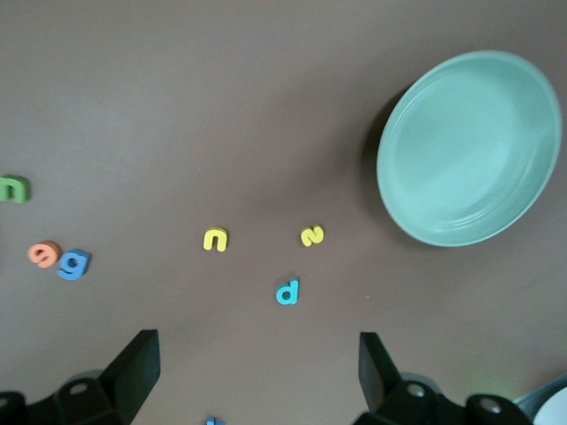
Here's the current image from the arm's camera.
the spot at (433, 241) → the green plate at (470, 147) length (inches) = 4
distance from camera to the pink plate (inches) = not in this picture
